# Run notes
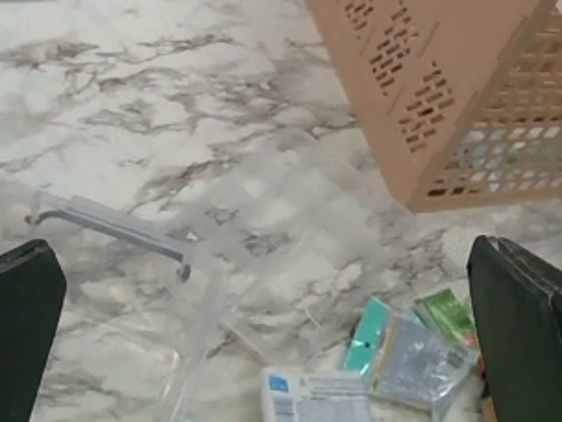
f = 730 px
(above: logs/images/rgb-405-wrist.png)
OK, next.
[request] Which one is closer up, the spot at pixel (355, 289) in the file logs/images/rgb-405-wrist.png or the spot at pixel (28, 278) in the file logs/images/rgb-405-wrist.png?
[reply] The spot at pixel (28, 278) in the file logs/images/rgb-405-wrist.png
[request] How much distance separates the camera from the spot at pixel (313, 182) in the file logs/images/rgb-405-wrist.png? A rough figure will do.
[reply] 680 mm
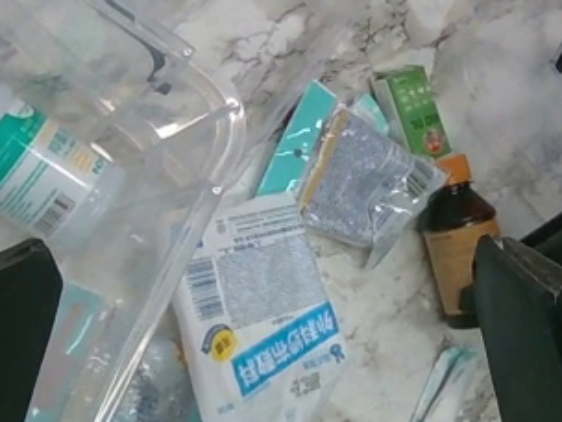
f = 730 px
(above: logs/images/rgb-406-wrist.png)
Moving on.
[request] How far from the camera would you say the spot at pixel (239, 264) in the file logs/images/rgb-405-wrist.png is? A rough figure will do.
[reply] 607 mm
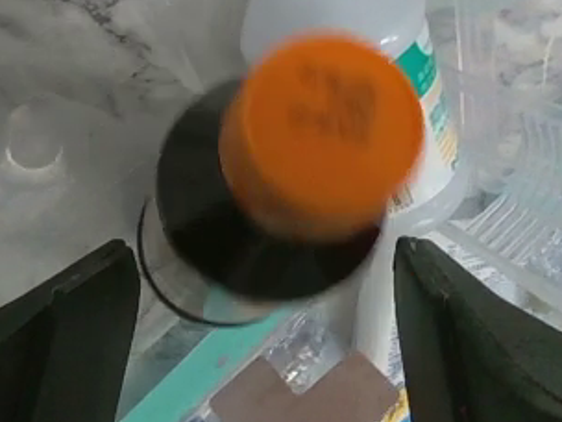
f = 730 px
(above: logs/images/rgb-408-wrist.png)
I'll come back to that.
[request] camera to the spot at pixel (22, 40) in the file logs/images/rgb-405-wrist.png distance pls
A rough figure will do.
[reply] 689 mm
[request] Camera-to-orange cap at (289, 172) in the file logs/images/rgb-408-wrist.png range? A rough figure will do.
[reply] 94 mm
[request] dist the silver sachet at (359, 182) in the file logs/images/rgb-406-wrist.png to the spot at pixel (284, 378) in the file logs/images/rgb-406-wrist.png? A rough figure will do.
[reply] 116 mm
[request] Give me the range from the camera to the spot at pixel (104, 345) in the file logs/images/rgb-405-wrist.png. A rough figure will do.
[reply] 536 mm
